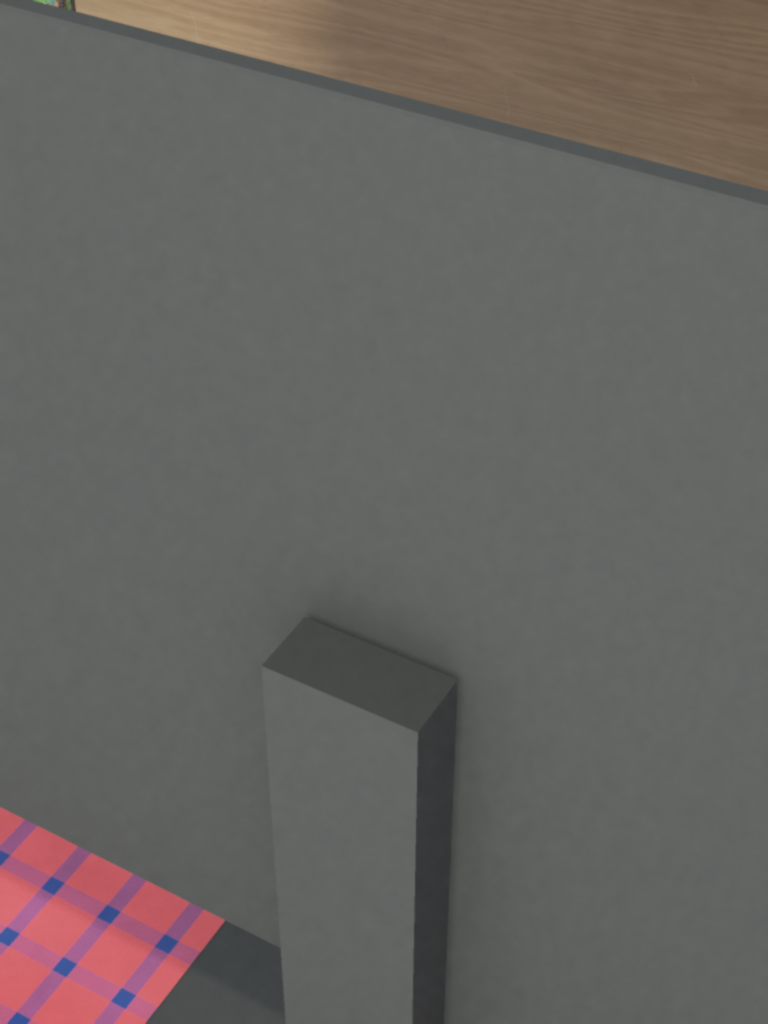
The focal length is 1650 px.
Camera-to-spot at pixel [83, 779] range? Use a full sentence.
Answer:
Looking through the camera, the spot at pixel [83, 779] is about 660 millimetres away.
Tell me how far into the scene the spot at pixel [287, 251] sits, measured from the camera. Use a full sentence.
Answer:
The spot at pixel [287, 251] lies at roughly 440 millimetres from the camera.
Range to the spot at pixel [272, 241]? Use a full sentence.
Answer:
The z-distance from the camera to the spot at pixel [272, 241] is 441 millimetres.
How far apart are the spot at pixel [230, 982] and the spot at pixel [83, 779] in real space, point to point? Use a full sentence.
Answer:
The distance from the spot at pixel [230, 982] to the spot at pixel [83, 779] is 137 millimetres.
In three-dimensional space, how far apart are the spot at pixel [627, 183] and the spot at pixel [435, 663]? Use a full sentence.
Answer:
The spot at pixel [627, 183] and the spot at pixel [435, 663] sit about 183 millimetres from each other.
How far does the spot at pixel [76, 857] lie from the point of view of this shot? Use a full sentence.
Answer:
In this image, the depth of the spot at pixel [76, 857] is roughly 800 millimetres.
Give an estimate of the distance between the spot at pixel [272, 241] and the spot at pixel [287, 251]. Use a full sentence.
Answer:
As the crow flies, the spot at pixel [272, 241] to the spot at pixel [287, 251] is 5 millimetres.
